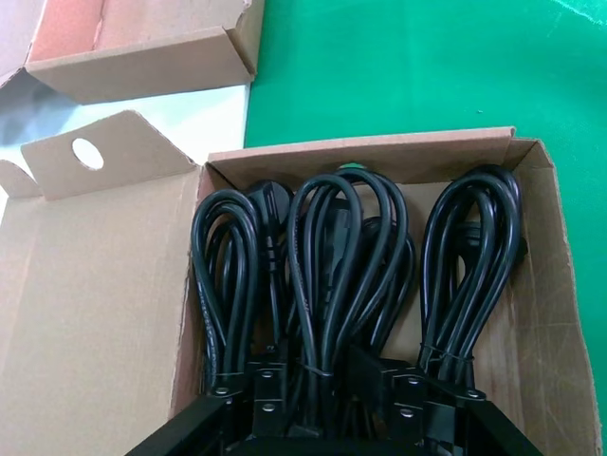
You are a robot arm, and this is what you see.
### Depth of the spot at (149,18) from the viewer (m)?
approximately 0.310 meters

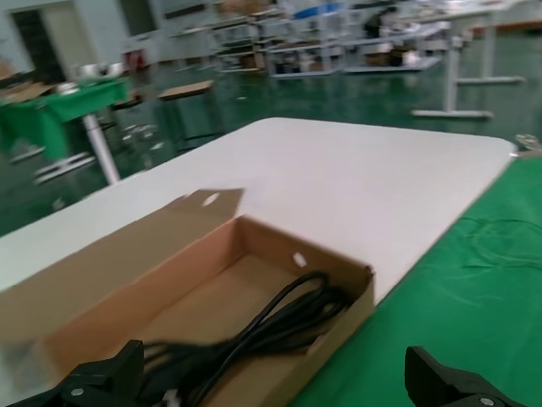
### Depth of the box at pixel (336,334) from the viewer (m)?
approximately 0.284 meters

